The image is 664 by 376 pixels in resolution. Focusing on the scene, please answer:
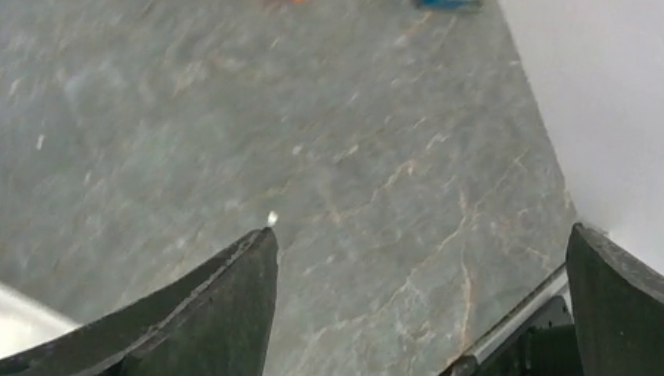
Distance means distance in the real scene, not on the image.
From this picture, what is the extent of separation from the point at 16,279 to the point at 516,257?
1.447ft

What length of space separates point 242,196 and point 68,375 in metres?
0.315

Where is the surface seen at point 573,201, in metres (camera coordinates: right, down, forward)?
(0.297, 0.017, 0.744)

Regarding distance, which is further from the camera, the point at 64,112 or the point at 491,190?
the point at 491,190

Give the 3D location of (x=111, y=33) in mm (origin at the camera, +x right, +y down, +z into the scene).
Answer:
(-116, -83, 358)

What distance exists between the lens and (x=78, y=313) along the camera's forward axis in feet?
1.005

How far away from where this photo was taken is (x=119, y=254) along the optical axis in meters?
0.328

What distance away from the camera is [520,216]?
0.635 meters

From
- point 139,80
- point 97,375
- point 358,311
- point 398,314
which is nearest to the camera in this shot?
point 97,375

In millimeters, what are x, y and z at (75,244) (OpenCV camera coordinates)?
(-115, 25, 314)

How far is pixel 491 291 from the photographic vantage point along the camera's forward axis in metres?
0.554

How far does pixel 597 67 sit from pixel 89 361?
77.2cm

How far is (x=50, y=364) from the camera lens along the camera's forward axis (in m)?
0.082

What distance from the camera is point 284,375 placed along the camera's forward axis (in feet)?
1.232

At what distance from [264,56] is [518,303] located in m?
0.330

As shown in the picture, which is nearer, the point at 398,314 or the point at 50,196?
the point at 50,196

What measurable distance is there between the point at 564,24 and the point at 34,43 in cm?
62.8

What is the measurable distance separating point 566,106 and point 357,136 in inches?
16.45

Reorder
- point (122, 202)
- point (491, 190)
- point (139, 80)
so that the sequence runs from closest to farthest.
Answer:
point (122, 202) < point (139, 80) < point (491, 190)

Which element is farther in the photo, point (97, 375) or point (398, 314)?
point (398, 314)

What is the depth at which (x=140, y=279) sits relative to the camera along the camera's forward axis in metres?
0.331

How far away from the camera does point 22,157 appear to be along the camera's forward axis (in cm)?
30.9

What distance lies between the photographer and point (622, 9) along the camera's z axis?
70.9cm
